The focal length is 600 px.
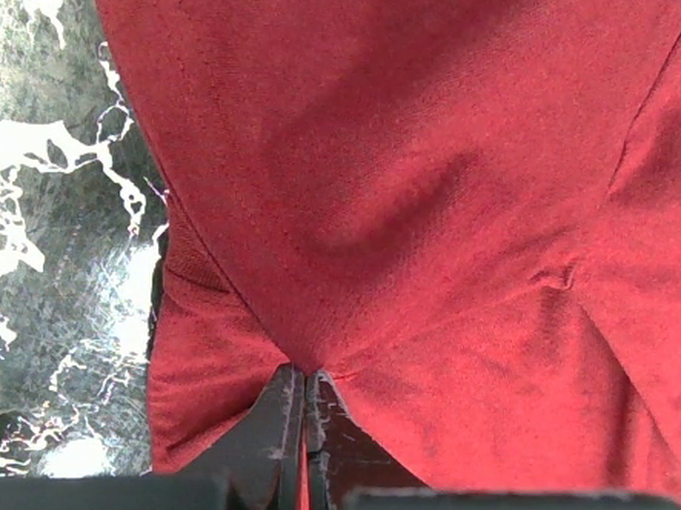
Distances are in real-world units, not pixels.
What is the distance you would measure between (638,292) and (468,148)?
9.9 centimetres

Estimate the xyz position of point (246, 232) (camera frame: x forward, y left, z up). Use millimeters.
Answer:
(177, 28, 6)

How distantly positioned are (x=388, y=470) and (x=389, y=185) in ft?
0.353

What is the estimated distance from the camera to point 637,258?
0.219 metres

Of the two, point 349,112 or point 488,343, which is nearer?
point 349,112

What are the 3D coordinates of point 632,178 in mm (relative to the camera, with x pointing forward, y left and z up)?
(208, -98, 25)

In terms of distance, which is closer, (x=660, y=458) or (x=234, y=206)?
(x=234, y=206)

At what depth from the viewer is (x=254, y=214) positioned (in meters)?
0.177

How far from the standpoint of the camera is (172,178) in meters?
0.166

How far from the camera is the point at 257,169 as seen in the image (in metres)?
0.176

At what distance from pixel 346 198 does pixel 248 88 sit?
0.041 metres

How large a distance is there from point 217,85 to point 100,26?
3.2 cm

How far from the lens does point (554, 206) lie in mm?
200

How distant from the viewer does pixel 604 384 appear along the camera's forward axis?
0.251 metres

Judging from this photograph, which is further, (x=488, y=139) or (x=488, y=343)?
(x=488, y=343)

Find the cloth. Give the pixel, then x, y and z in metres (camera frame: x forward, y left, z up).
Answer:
[435,162], at (0.179, -0.028, 0.027)

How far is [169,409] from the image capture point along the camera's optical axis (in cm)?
19.6

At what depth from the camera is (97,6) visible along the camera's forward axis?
14.7 centimetres
